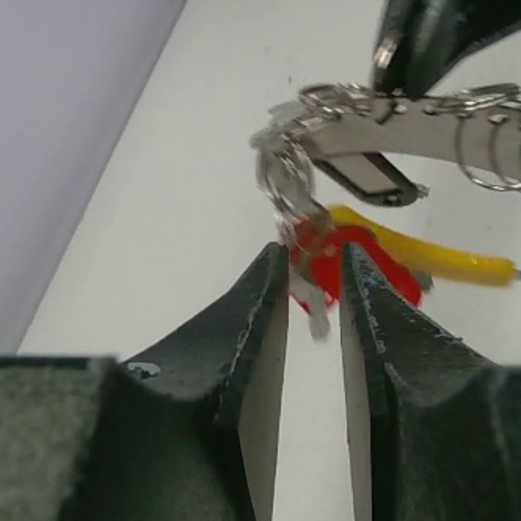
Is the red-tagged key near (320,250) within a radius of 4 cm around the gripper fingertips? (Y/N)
Y
